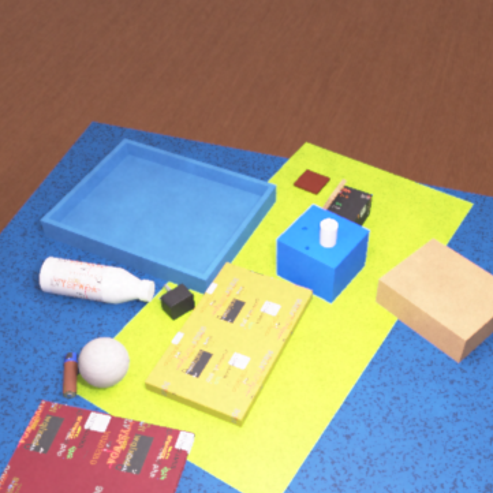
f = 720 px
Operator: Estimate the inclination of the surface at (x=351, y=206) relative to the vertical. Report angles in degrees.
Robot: 89 deg
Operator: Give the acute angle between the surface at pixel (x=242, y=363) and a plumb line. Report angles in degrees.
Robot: 90 deg
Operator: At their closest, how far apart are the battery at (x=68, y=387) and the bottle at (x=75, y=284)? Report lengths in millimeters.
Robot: 95 millimeters
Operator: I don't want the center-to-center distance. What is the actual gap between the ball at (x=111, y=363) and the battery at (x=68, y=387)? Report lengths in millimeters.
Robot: 13 millimeters
